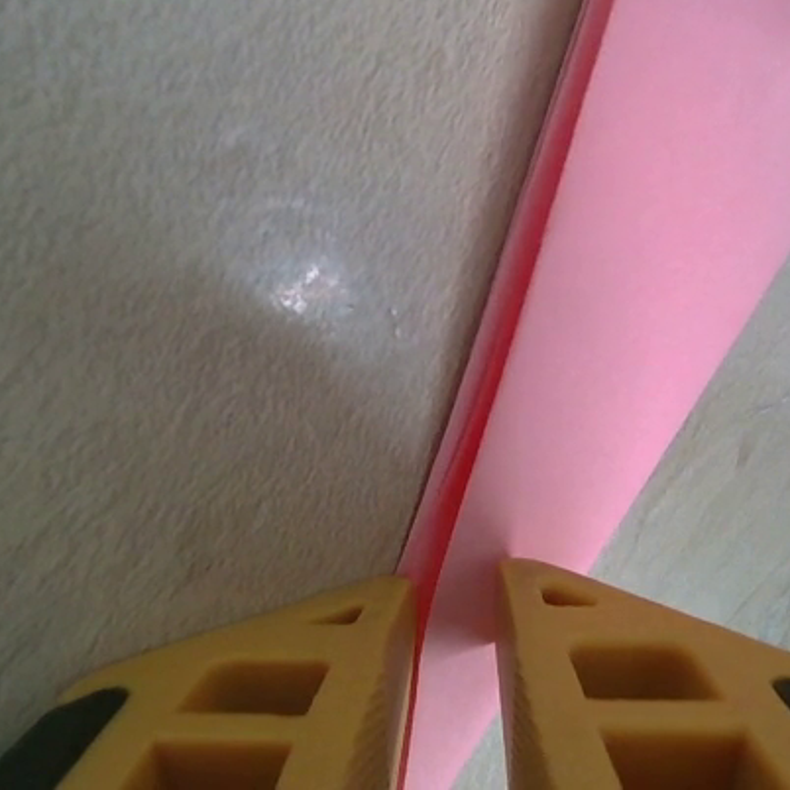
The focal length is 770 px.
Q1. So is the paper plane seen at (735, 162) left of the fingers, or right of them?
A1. Right.

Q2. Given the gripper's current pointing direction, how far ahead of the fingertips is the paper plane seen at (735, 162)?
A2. 3.2 centimetres.

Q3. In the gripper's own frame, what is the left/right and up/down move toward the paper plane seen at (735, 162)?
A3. 4.0 centimetres to the right, 4.5 centimetres up.

